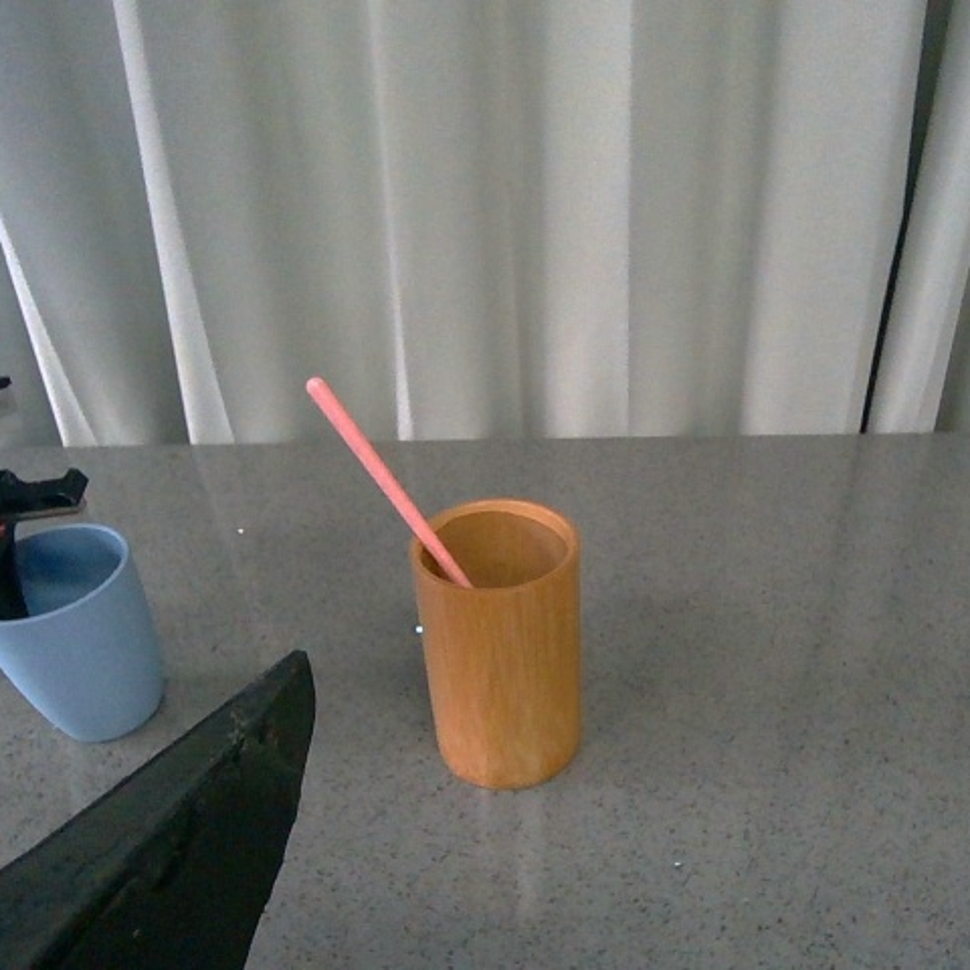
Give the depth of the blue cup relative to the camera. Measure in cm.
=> approx. 40.3 cm
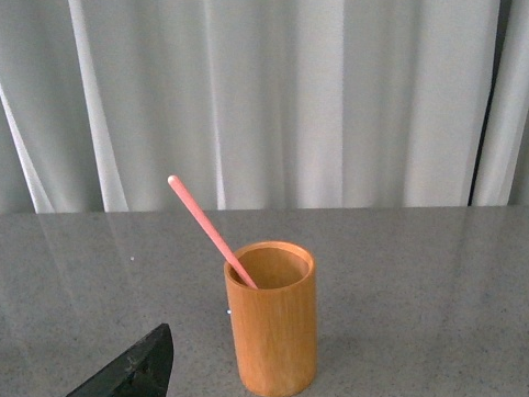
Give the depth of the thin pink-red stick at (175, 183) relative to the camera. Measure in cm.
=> approx. 31.1 cm
